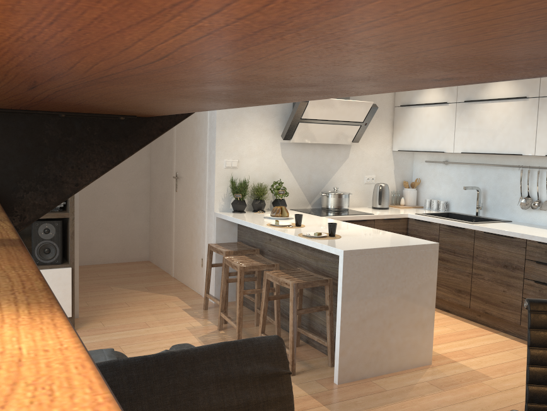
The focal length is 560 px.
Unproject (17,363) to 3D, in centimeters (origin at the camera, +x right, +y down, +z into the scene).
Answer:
(-9, 6, 20)

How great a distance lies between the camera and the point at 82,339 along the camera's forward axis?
13.6ft

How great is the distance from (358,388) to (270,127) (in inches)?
106

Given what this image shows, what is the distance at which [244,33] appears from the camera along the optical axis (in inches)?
8.6

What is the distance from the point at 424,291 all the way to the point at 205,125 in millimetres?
2593

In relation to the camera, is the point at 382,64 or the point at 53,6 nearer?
the point at 53,6

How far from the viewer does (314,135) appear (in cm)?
541

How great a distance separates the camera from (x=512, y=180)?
5.15 meters

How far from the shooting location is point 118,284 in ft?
18.9

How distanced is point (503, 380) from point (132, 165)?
15.4 feet

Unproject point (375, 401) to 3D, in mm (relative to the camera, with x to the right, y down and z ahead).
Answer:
(600, 1146, 3303)

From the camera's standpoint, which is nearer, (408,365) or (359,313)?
(359,313)

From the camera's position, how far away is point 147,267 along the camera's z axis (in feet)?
21.6

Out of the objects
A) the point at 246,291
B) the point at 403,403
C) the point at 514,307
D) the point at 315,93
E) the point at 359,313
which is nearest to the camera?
the point at 315,93

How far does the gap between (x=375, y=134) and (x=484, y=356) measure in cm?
266

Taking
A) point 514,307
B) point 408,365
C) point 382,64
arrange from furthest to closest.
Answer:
point 514,307, point 408,365, point 382,64

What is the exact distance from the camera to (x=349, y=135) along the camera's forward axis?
5.60 meters

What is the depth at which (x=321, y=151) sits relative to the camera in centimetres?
563

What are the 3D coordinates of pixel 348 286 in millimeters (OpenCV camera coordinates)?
(465, 498, 3467)

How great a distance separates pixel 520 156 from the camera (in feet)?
16.6

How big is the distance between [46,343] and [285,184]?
526 cm

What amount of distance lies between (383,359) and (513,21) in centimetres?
370

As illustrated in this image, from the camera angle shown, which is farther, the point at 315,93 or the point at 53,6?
the point at 315,93
